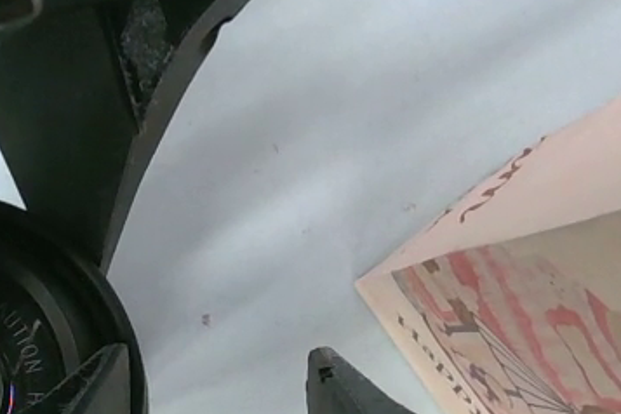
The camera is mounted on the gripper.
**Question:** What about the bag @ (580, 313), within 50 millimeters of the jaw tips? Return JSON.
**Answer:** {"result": false}

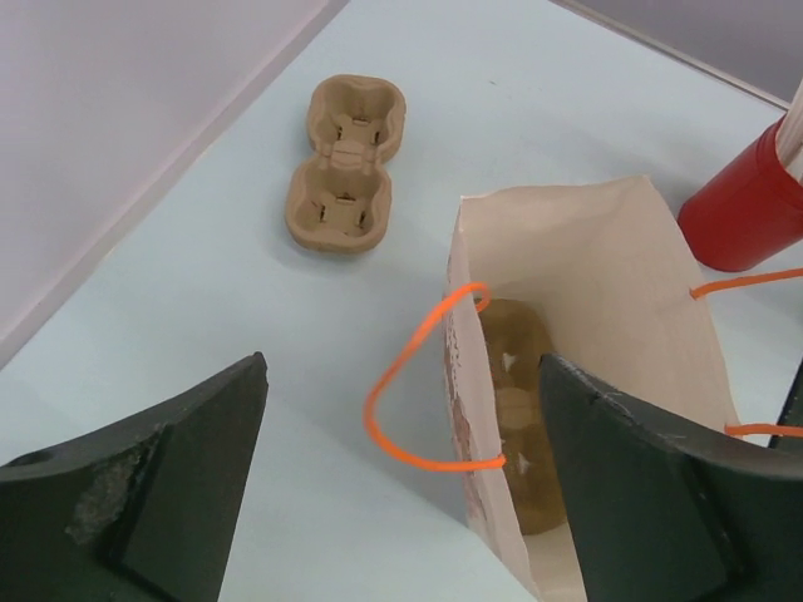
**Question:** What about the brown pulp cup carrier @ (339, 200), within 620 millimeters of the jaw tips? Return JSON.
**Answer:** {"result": true}

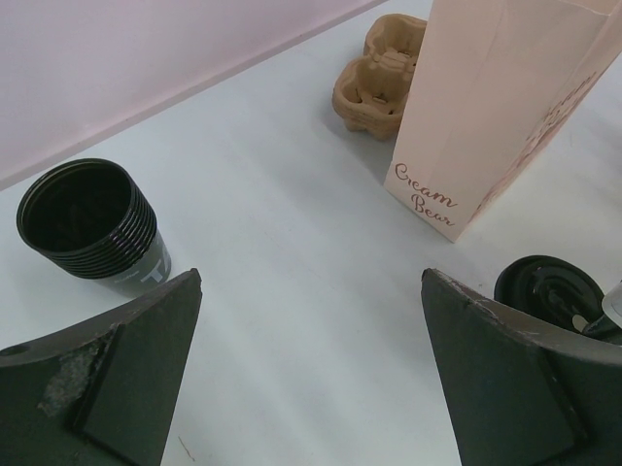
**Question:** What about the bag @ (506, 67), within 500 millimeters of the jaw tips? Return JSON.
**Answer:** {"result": true}

